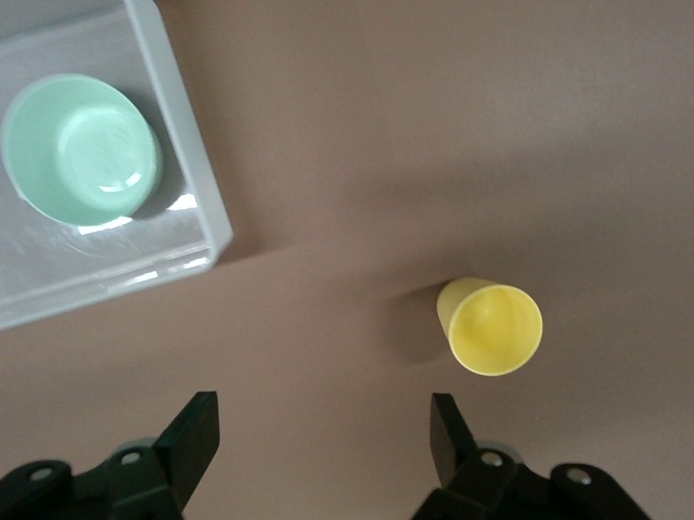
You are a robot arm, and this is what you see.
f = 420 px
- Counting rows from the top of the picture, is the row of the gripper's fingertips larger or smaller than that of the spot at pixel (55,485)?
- Smaller
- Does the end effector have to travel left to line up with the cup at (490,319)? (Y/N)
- N
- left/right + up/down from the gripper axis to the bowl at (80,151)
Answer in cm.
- 23.8 centimeters to the left; 14.7 centimeters up
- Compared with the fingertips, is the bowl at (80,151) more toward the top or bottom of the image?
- Top
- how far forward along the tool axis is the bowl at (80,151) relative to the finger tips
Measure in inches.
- About 9.1 inches
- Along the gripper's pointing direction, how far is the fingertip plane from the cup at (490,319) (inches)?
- About 9.7 inches
